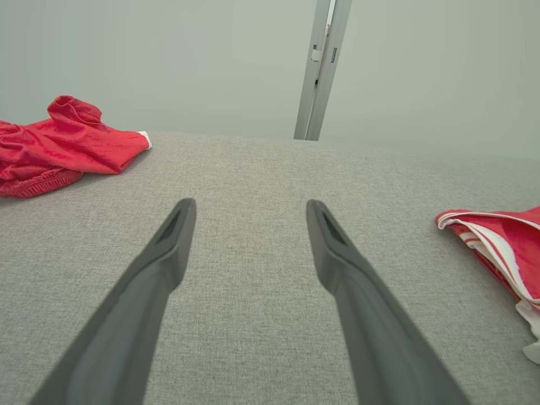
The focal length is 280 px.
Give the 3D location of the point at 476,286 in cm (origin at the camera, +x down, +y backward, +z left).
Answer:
(7.4, -25.7, -18.3)

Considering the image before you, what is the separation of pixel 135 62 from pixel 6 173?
0.54 meters

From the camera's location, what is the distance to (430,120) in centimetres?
82.5

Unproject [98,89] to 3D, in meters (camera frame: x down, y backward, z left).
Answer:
(-0.313, -0.694, 0.471)

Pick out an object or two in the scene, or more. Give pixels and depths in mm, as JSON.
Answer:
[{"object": "crumpled red cloth", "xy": [35, 148], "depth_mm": 272}]

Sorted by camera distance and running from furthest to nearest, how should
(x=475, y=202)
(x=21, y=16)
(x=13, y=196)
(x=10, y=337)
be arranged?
(x=21, y=16), (x=475, y=202), (x=13, y=196), (x=10, y=337)

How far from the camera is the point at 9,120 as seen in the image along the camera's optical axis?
71.5 centimetres

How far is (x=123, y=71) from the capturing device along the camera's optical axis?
2.208 ft

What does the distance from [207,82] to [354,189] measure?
1.776 feet

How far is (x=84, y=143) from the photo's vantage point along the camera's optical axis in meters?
0.29

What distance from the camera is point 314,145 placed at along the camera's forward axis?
19.09 inches

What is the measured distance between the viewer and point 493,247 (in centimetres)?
25.7

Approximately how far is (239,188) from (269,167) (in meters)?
0.07

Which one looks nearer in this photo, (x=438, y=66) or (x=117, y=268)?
(x=117, y=268)

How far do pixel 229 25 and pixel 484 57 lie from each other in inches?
26.40

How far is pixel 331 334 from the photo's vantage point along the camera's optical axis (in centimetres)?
20.7

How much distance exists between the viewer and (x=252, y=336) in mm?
197

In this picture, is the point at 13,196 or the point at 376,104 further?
the point at 376,104
